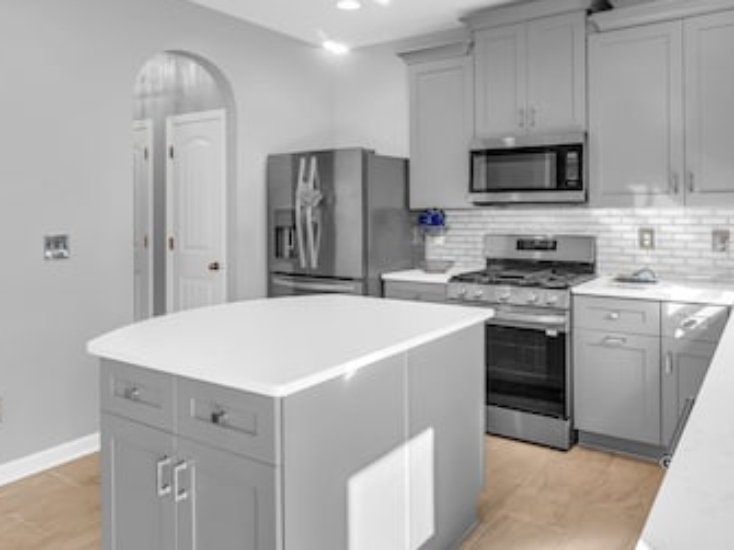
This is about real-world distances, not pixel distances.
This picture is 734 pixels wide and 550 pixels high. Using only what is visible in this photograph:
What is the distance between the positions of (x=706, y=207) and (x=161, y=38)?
3.39 metres

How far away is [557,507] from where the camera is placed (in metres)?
2.74

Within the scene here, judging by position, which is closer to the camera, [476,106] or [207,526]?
[207,526]

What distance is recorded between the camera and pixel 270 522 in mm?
1596

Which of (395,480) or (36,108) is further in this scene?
(36,108)

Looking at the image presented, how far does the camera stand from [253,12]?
12.5 feet

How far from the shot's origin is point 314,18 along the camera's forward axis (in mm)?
3936

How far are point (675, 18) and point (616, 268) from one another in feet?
5.07

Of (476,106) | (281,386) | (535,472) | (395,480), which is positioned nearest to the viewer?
(281,386)

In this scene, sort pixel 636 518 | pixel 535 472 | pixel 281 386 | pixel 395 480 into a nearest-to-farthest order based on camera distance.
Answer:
pixel 281 386 → pixel 395 480 → pixel 636 518 → pixel 535 472

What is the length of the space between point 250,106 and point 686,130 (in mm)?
2861

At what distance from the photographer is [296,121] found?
4.55m

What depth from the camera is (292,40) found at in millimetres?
4433

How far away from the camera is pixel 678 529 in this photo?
2.61ft

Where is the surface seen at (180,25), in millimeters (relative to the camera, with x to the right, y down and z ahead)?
(-1196, -1620, 3635)

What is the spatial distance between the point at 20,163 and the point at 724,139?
3.68 m

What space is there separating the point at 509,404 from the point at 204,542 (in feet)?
7.12

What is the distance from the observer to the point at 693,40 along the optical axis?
9.74 ft

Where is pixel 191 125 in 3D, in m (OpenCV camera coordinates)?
(-1.33, -1.16, 4.41)

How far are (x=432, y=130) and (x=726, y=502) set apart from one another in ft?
11.3

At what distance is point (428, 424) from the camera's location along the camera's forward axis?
2.13m

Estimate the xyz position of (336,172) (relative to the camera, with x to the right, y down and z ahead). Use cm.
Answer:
(-20, -72, 395)

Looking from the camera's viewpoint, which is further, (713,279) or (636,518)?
(713,279)
